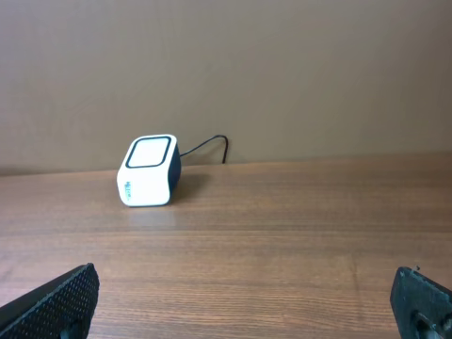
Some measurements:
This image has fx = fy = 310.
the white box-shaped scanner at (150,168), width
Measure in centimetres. About 10.4 cm.
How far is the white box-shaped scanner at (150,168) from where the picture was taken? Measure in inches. About 19.9 in.
